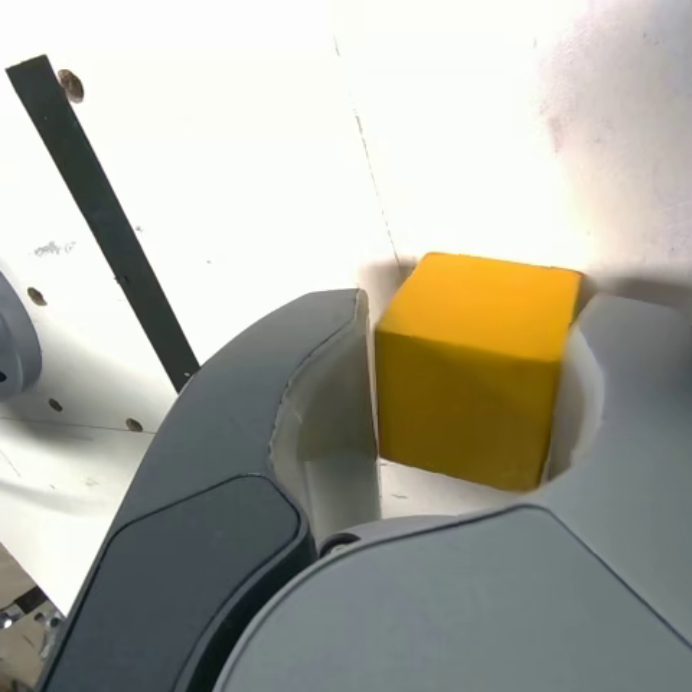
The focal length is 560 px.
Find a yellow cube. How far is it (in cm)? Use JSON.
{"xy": [476, 368], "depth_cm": 11.3}
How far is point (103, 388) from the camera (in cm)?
25.4
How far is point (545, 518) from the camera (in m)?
0.061
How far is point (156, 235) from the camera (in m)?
0.187
